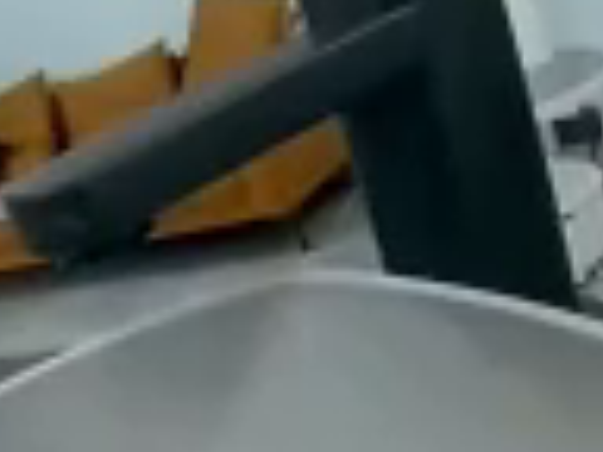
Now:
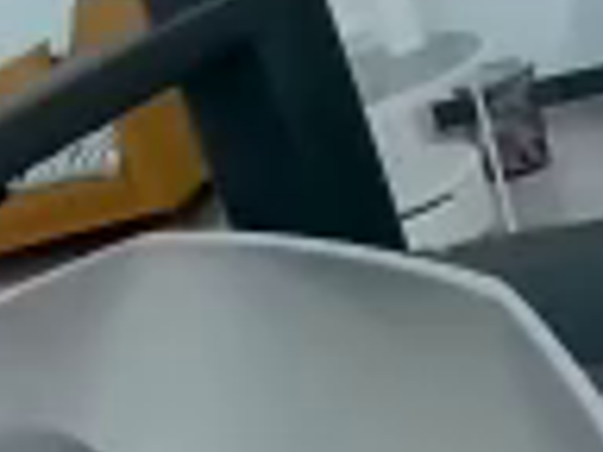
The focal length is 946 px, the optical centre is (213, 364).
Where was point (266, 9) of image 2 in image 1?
[441, 27]
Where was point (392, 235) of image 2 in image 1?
[571, 291]
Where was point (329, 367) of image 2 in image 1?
[496, 436]
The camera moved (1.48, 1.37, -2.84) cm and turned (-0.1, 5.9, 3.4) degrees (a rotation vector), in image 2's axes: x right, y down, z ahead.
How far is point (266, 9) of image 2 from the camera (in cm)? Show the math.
Match in image 1: (441, 27)
Lens distortion: too large to triangulate
Estimated depth ≈ 27.1 cm
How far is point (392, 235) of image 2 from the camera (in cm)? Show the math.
Match in image 1: (571, 291)
Lens distortion: too large to triangulate
Estimated depth ≈ 31.7 cm
